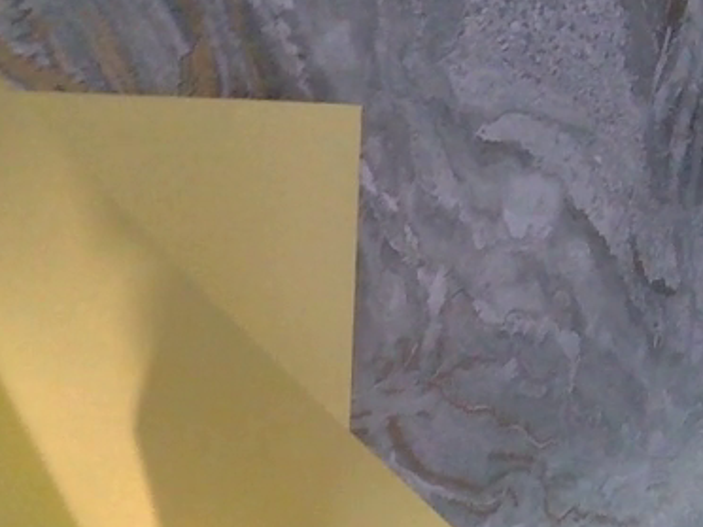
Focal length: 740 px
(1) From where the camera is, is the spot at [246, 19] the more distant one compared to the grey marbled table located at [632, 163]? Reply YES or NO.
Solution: NO
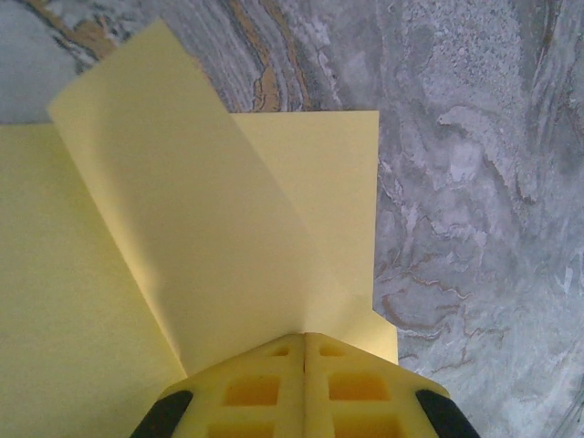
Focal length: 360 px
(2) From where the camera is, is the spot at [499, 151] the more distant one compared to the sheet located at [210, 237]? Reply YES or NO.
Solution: YES
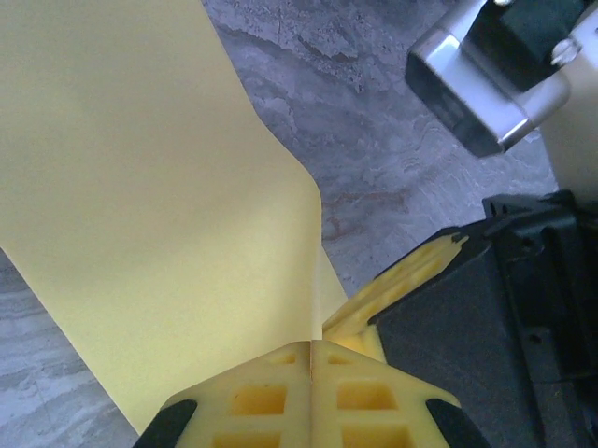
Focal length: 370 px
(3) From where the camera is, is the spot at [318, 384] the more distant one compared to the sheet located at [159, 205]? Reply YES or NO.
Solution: NO
